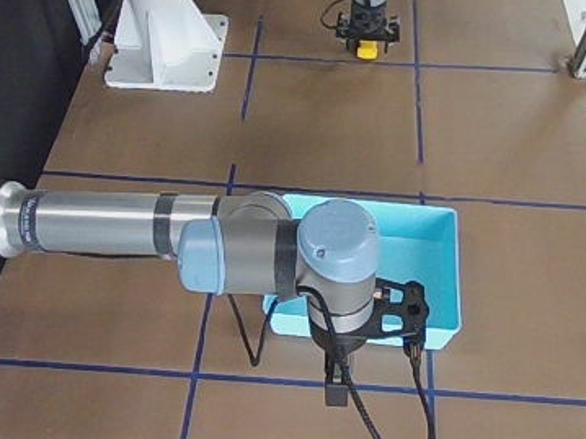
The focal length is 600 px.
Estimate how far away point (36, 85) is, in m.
1.43
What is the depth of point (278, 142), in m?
1.32
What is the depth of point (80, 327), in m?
1.07
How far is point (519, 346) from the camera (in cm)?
105.4
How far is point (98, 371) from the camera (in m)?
1.03
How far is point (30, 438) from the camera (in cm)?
96.5
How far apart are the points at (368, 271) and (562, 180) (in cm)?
85.4
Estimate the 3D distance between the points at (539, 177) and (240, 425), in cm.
78.4
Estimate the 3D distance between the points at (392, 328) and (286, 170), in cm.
66.5
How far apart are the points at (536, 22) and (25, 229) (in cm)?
135.3
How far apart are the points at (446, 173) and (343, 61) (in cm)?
40.5
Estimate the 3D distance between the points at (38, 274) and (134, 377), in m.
0.29
